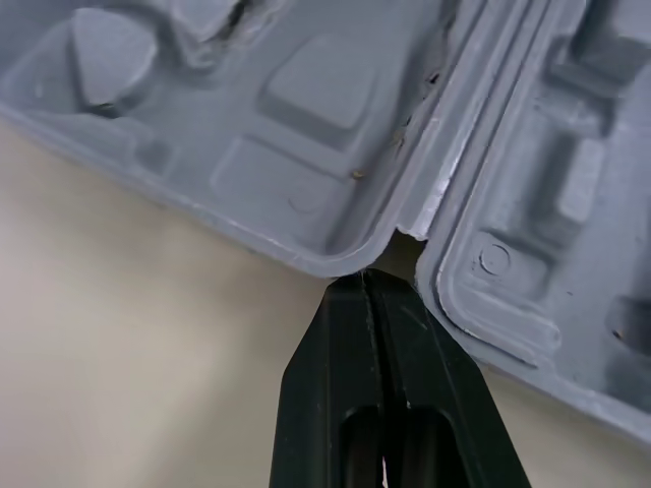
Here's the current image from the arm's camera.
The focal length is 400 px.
Input: Report the depth value at the spot at (445, 191).
Options: 30.8 centimeters | 9.0 centimeters | 4.9 centimeters | 16.6 centimeters
Output: 9.0 centimeters
Input: What's the depth to the spot at (521, 386)?
Options: 9.4 centimeters | 18.1 centimeters | 35.0 centimeters | 67.6 centimeters
Output: 9.4 centimeters
Input: Judging by depth only, is the spot at (284, 261) nearer to the viewer than the spot at (545, 156)?
Options: No | Yes
Output: Yes
Input: From this vantage point, how far off is the spot at (616, 301)?
Options: 2.9 centimeters | 5.6 centimeters | 20.1 centimeters | 10.6 centimeters
Output: 10.6 centimeters
Input: Not the pixel distance, the real one: how far is the spot at (545, 156) from the spot at (445, 191)?
Options: 9.1 centimeters | 4.3 centimeters
Output: 4.3 centimeters
Input: depth from camera for the spot at (535, 255)
Options: 10.3 centimeters | 18.0 centimeters
Output: 10.3 centimeters
Input: i need the depth for the spot at (377, 343)
Options: 6.7 centimeters | 4.0 centimeters
Output: 6.7 centimeters
Input: I'm wondering how far the spot at (616, 301) is from the spot at (377, 343).
Options: 5.6 centimeters | 7.9 centimeters | 11.3 centimeters | 16.0 centimeters
Output: 7.9 centimeters
